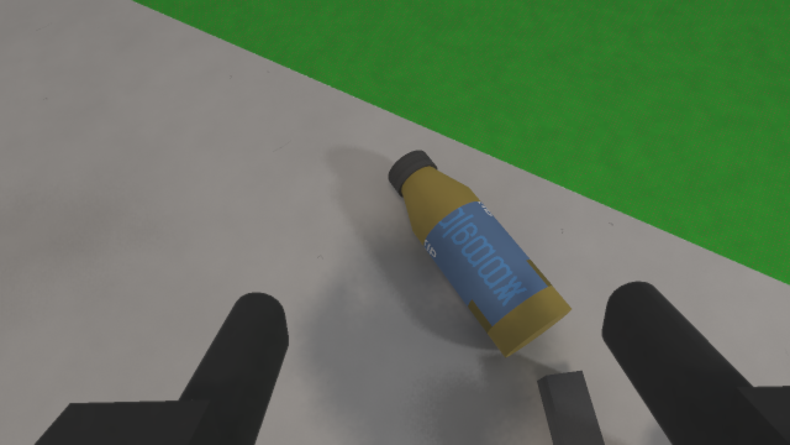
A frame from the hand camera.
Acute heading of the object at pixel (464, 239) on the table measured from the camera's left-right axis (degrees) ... 58
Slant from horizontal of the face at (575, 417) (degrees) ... 0
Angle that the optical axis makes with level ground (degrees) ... 63
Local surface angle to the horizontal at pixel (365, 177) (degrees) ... 0
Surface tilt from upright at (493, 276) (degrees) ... 72
